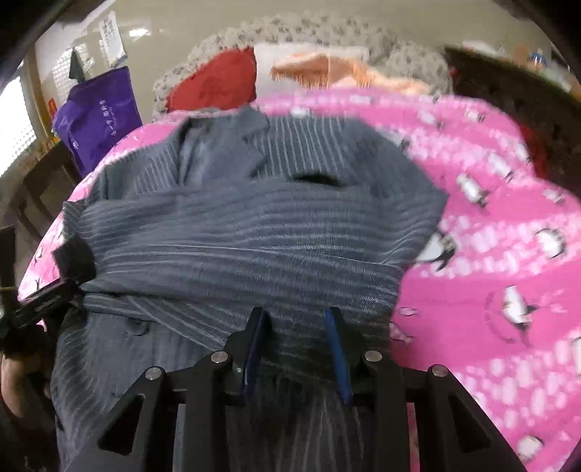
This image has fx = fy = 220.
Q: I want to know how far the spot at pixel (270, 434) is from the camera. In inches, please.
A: 3.6
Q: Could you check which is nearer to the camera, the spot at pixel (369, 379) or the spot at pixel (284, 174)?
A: spot at pixel (369, 379)
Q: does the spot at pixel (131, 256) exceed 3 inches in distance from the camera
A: yes
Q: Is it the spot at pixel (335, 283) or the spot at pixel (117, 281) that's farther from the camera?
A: spot at pixel (117, 281)
